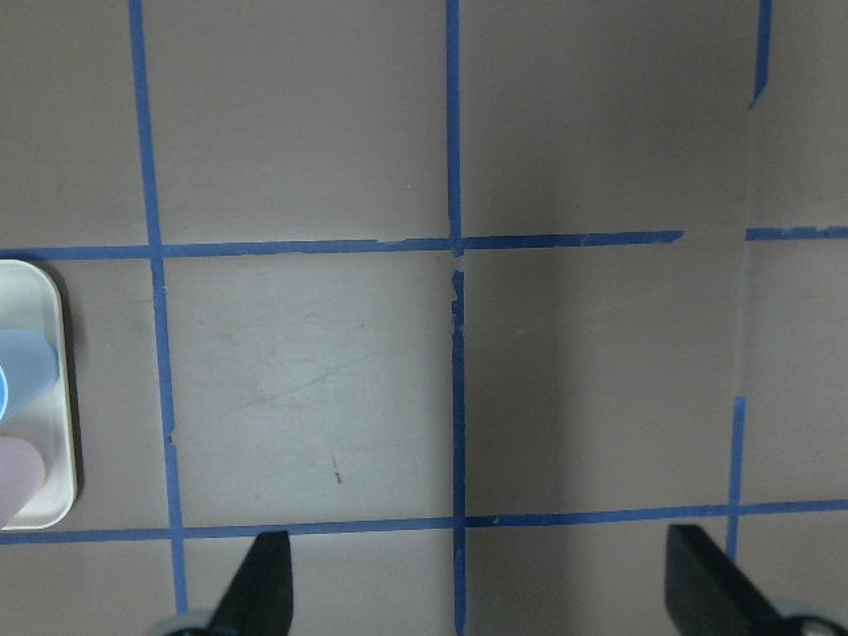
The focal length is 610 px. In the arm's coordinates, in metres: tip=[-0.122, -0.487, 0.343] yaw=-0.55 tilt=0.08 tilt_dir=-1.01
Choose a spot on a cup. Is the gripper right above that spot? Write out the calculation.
Cup: at (28, 357)
Going straight down, the gripper lands at: (414, 331)
Gap right in the image ≈ -0.290 m
Gap up in the image ≈ -0.008 m
Image right, in the arm's axes = (cos(yaw), sin(yaw)) = (cos(-0.55), sin(-0.55)) = (0.853, -0.523)
Image up, in the arm's axes = (-sin(yaw), cos(yaw)) = (0.523, 0.853)
Move = gap right × image right + gap up × image up = -0.290 × (0.853, -0.523) + (-0.008) × (0.523, 0.853) = (-0.252, 0.145) m
Target = tip + move = (-0.122, -0.487) + (-0.252, 0.145) = (-0.374, -0.342) m
Distance to move = √((-0.252)² + 0.145²) = 0.291 m
Lined up (within 0.02 m)? 0.291 ≥ 0.02, so no
